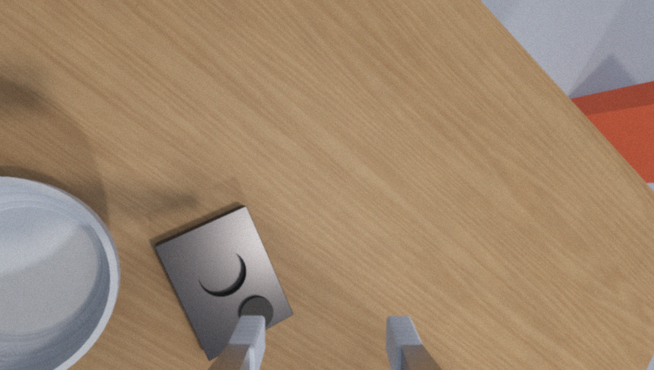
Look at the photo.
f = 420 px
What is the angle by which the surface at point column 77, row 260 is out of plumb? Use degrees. 90°
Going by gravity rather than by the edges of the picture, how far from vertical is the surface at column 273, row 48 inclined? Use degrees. 90°
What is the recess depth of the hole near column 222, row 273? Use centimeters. 1.5 cm
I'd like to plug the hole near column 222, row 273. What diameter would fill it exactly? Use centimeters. 4.0 cm
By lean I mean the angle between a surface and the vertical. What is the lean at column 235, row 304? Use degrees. 90°
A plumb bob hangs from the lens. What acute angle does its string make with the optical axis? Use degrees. 20°
